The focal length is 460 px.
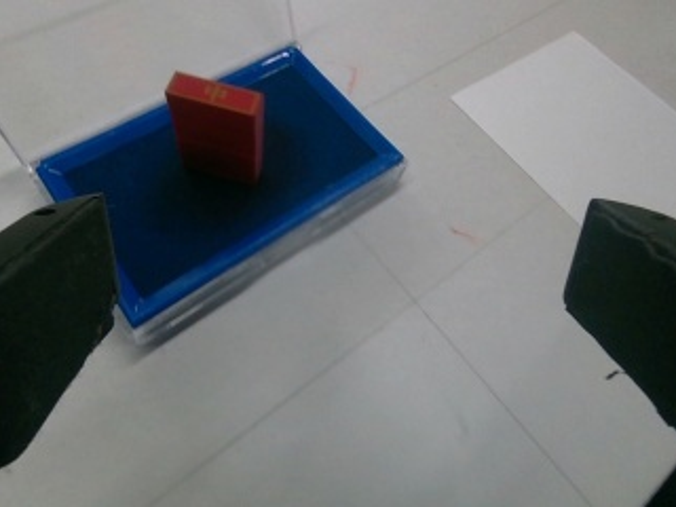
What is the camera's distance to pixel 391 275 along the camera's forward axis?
197 millimetres

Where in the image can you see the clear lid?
[104, 64]

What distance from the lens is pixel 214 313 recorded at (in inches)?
7.03

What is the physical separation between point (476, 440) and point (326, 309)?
0.07 m

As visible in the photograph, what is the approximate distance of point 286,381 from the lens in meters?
0.17

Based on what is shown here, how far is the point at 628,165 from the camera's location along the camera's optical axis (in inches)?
9.63

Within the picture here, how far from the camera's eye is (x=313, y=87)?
218 millimetres

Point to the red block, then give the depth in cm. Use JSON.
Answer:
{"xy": [216, 125], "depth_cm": 16.4}

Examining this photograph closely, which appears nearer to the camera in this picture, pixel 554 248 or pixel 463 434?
pixel 463 434

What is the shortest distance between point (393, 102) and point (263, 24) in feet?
0.29

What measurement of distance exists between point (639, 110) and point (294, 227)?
21.2 centimetres

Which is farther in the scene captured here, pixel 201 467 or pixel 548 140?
pixel 548 140

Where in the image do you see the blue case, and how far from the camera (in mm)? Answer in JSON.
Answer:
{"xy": [167, 239], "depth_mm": 174}

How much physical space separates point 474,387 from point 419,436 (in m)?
0.03

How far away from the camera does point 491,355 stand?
0.19 metres

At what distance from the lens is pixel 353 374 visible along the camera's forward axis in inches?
6.95

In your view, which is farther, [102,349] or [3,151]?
[3,151]

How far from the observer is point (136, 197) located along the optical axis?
0.18 m

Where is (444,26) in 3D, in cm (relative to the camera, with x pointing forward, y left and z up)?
(27.4, -6.3, 13.4)

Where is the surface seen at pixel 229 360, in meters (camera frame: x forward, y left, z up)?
(0.172, 0.041, -0.040)
